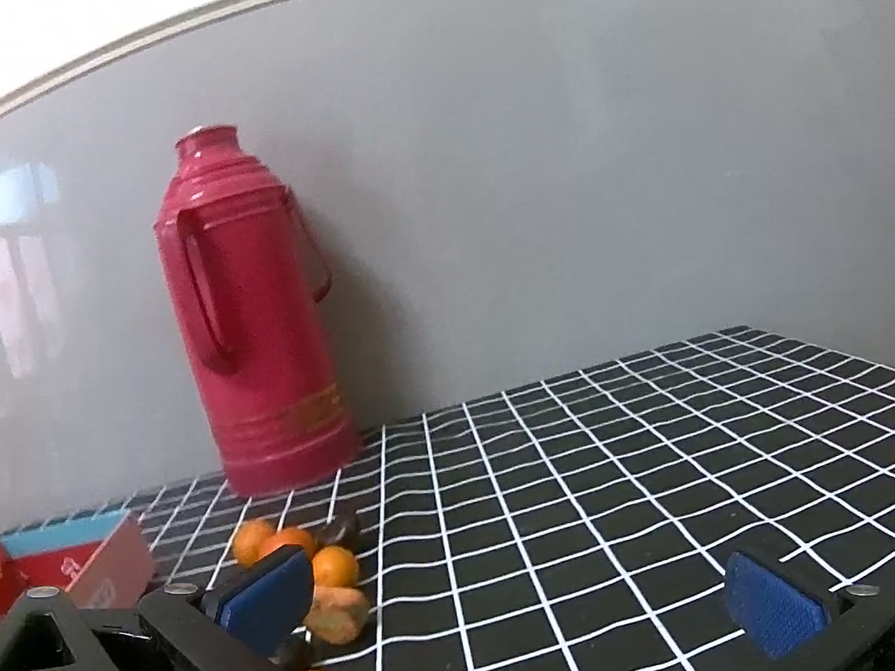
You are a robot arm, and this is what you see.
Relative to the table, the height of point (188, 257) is 23.6 centimeters.
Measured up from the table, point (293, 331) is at 14.2 centimeters.
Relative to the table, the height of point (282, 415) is 7.2 centimeters.
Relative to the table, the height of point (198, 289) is 20.6 centimeters.
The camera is 19.6 centimeters above the table.
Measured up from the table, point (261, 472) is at 2.5 centimeters.
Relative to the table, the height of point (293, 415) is 6.8 centimeters.
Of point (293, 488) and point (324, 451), point (293, 488) is lower.
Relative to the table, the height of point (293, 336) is 13.8 centimeters.
